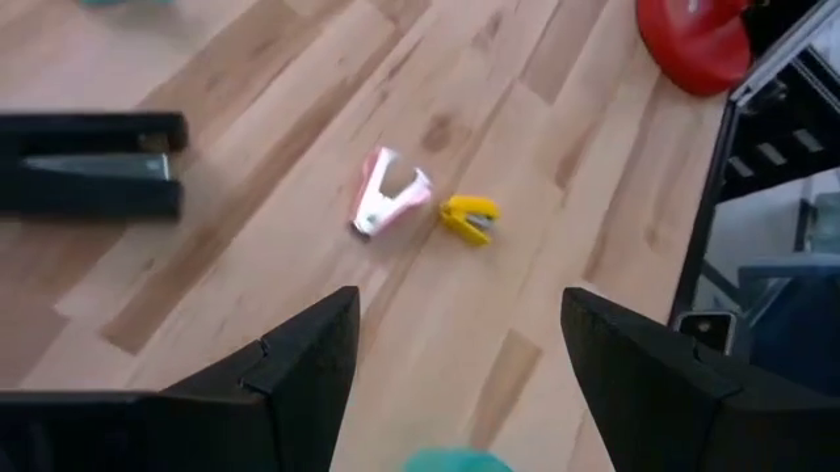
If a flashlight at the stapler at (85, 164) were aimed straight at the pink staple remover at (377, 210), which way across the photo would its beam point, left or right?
right
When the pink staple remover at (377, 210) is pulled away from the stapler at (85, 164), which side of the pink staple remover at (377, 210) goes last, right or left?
left
